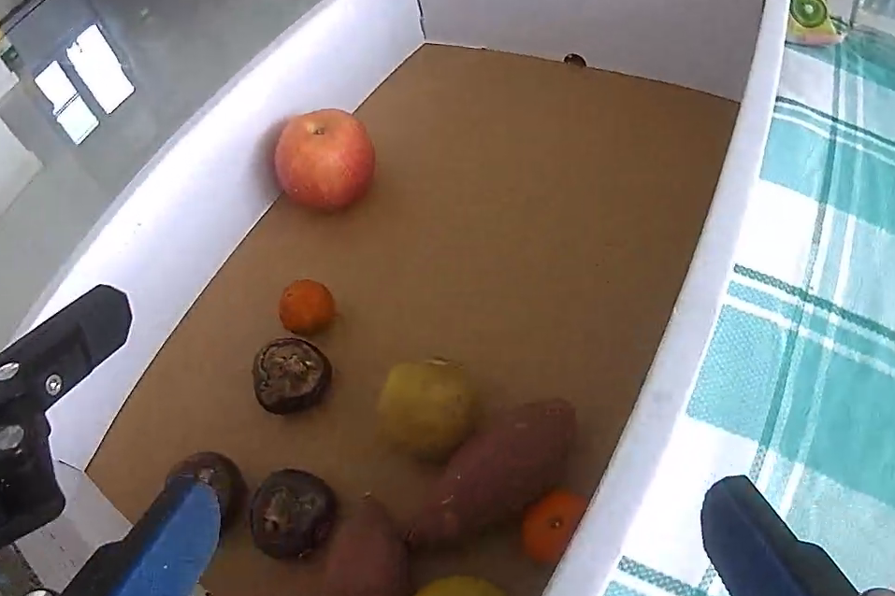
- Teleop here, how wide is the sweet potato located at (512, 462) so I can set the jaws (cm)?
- around 3.7 cm
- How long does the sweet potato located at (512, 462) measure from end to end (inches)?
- around 3.6 in
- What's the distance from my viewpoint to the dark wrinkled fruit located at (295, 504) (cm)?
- around 25.0 cm
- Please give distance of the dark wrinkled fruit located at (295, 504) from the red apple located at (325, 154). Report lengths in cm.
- around 20.5 cm
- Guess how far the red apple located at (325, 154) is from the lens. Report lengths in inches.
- around 13.2 in
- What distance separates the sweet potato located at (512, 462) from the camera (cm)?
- around 23.2 cm
